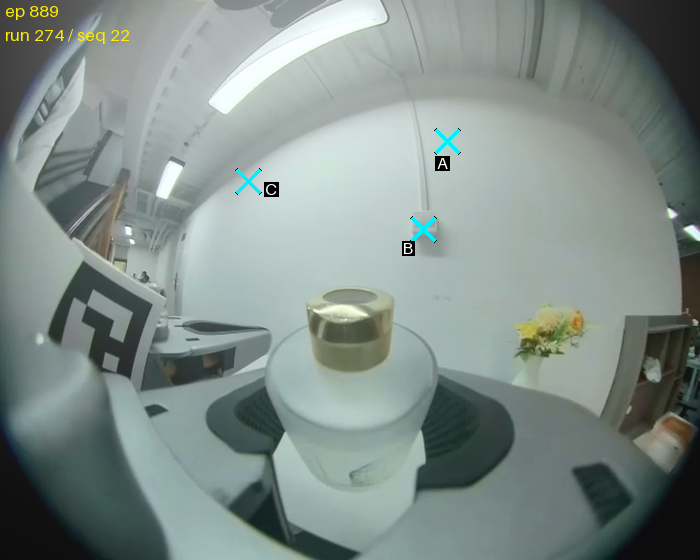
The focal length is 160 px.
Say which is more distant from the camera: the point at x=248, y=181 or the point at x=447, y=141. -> the point at x=248, y=181
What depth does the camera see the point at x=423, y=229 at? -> 54.5 centimetres
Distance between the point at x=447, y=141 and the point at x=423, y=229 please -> 48.8 centimetres
